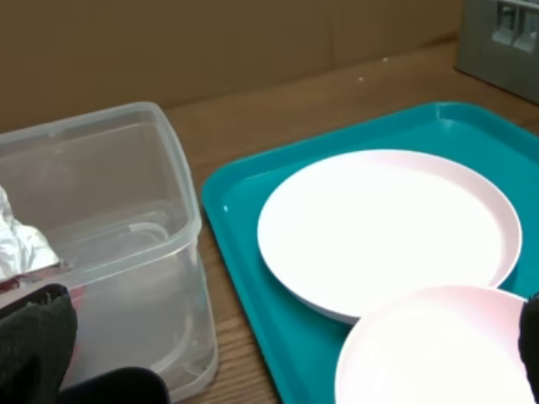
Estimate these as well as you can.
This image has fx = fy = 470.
How far is the white plate at (387, 223) from the end of the gripper fingers? Answer: 10.8 in.
